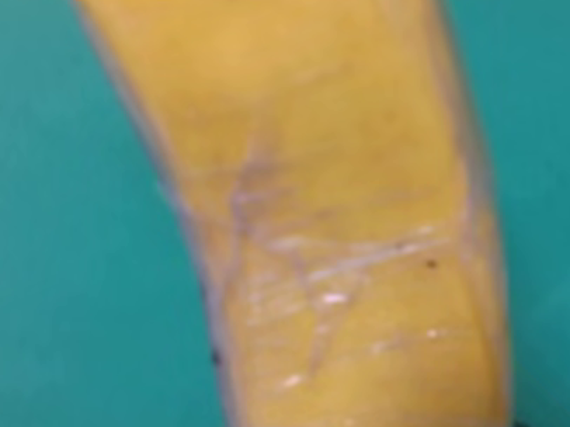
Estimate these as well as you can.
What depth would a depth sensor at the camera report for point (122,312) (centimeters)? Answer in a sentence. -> It's about 28.2 centimeters away.
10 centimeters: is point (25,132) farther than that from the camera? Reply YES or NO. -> YES.
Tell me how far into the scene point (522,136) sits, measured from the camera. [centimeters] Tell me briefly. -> 24.6 centimeters from the camera.
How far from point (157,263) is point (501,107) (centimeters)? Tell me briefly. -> Roughly 11.7 centimeters in a straight line.
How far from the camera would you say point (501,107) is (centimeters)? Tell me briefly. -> 24.5 centimeters.
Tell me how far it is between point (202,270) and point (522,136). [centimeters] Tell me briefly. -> Just about 10.7 centimeters.
